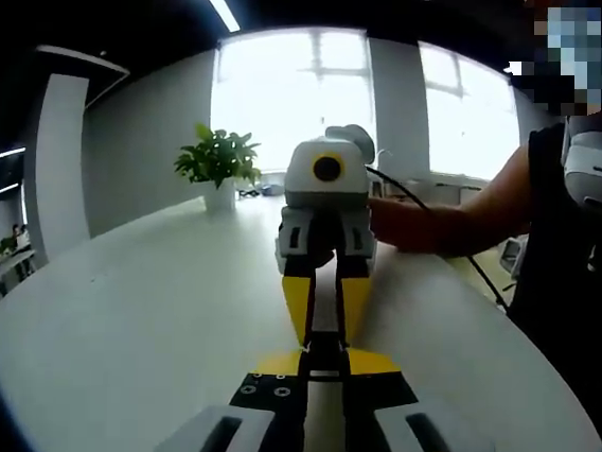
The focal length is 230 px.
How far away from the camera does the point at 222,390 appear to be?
4.75 inches

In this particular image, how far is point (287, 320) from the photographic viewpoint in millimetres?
202

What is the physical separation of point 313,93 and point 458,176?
1.882 meters

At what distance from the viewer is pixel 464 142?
80.63 inches

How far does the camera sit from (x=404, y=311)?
0.196m

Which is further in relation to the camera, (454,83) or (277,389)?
(454,83)

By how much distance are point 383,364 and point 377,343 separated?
9.7 centimetres

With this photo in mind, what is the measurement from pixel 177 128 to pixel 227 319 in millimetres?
2589

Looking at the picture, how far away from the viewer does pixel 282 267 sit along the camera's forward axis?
17.8cm

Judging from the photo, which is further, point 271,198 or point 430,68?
point 430,68

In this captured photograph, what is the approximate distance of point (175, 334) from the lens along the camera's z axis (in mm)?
178

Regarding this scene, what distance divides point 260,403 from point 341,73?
265.9 centimetres

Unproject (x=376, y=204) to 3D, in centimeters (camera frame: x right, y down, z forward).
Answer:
(10.8, -3.3, 31.0)

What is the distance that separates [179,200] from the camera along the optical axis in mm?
2278

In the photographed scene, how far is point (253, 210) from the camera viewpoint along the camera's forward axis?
0.805 m

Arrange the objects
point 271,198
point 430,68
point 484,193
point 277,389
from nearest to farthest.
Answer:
point 277,389 < point 484,193 < point 271,198 < point 430,68

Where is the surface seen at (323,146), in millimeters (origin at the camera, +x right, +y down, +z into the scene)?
(19, -70, 189)

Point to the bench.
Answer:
[127, 330]
